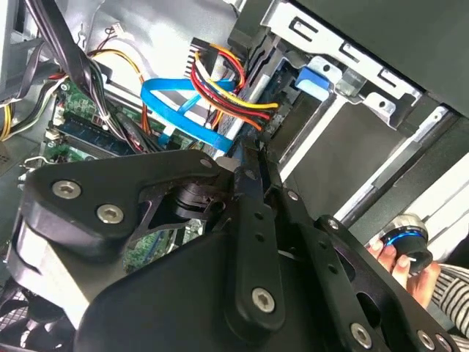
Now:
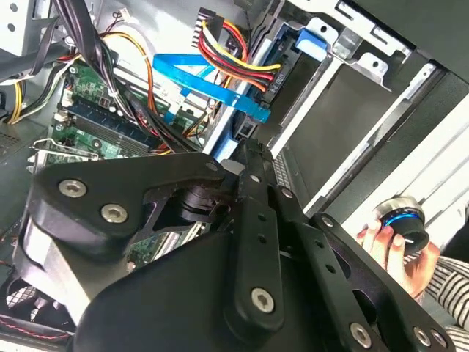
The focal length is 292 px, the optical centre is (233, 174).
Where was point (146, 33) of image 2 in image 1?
[140, 48]
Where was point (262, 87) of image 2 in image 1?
[257, 126]
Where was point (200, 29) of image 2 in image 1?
[193, 60]
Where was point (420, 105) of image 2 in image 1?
[430, 149]
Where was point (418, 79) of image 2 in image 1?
[429, 122]
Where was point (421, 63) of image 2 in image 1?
[432, 106]
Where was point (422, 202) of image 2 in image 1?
[426, 219]
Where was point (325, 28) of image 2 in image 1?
[328, 67]
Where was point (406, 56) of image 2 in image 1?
[416, 98]
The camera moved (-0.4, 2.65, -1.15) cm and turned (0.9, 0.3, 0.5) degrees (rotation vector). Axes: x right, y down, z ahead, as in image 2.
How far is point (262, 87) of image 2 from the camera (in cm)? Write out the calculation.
In image 1: (257, 126)
Lens distortion: small
Without the rotation = (257, 126) rotated by (-0.9, -0.3, -0.5) degrees = (255, 131)
Parallax in y = 131 - 87 = 44 px
Pixels from centre = 131 - 174 = -43 px
Depth = (focal length * move down - pixels from centre * move ahead) / parallax = (292 * 2.65 - (-43) * (-1.15)) / 44 = (773.8 - 49.45) / 44 = 724.35 / 44 = 16.5 cm
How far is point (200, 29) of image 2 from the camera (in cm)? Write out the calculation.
In image 1: (193, 60)
Lens distortion: small
Without the rotation = (193, 60) rotated by (-0.9, -0.3, -0.5) degrees = (191, 66)
Parallax in y = 66 - 29 = 37 px
Pixels from centre = 66 - 174 = -108 px
Depth = (focal length * move down - pixels from centre * move ahead) / parallax = (292 * 2.65 - (-108) * (-1.15)) / 37 = (773.8 - 124.2) / 37 = 649.6 / 37 = 17.6 cm
